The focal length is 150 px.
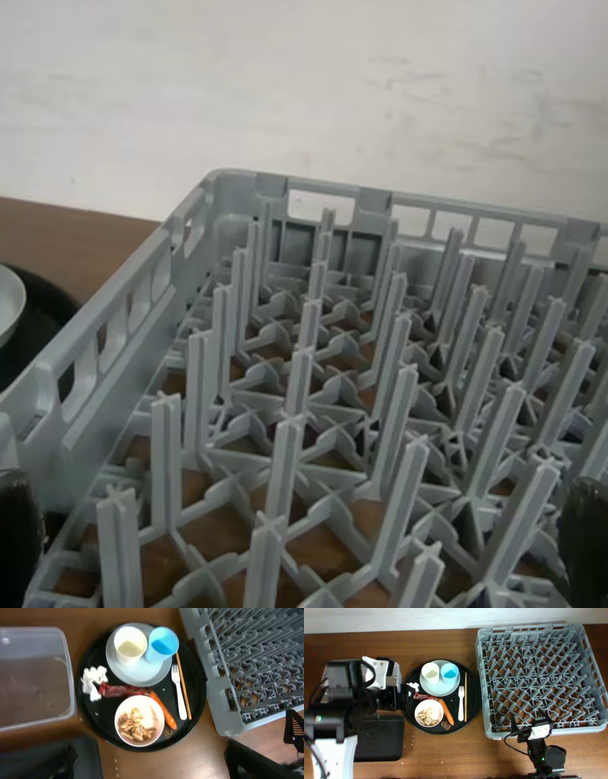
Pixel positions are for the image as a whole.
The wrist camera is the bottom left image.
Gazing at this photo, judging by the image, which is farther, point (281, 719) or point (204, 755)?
point (281, 719)

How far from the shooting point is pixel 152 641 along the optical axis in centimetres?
39.4

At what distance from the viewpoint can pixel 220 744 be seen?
0.46 m

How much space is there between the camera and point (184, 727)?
43.7 centimetres

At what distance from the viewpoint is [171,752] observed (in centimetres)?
41.9

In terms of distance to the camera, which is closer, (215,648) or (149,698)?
(149,698)

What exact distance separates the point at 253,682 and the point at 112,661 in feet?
1.53

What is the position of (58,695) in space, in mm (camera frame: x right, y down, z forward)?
(-224, 3, 370)

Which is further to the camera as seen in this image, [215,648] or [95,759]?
[215,648]

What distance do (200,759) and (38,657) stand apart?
1.643ft

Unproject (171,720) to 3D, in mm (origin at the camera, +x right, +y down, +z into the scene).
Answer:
(52, 71, 408)

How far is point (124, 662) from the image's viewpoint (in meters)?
0.40

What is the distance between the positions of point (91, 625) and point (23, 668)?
198mm

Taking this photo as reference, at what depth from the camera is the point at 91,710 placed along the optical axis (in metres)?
0.38

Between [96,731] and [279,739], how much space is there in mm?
595

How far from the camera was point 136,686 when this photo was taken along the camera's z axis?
412 millimetres

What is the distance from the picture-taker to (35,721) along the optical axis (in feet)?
1.14
